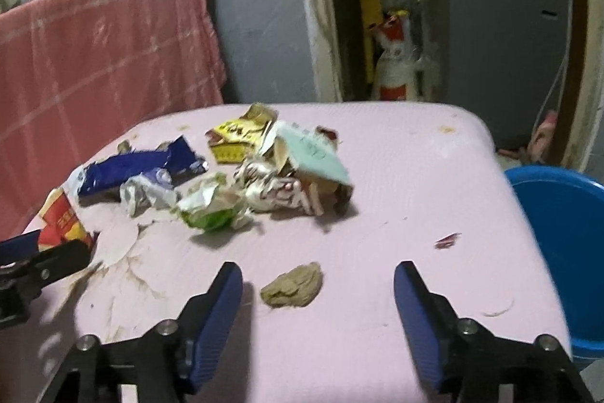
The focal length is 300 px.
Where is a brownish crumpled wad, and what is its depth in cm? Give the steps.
Location: (294, 286)
Edges: (265, 304), (323, 275)
Span in pixels = √((323 − 265)² + (304 − 275)²) = 65 px
Real span ≈ 2.8 cm
Distance from the camera = focal length × real span ÷ span in pixels = 300 × 2.8 ÷ 65 = 12.9 cm
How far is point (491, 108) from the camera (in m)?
0.920
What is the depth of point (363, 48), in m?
1.328
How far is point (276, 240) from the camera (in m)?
0.156
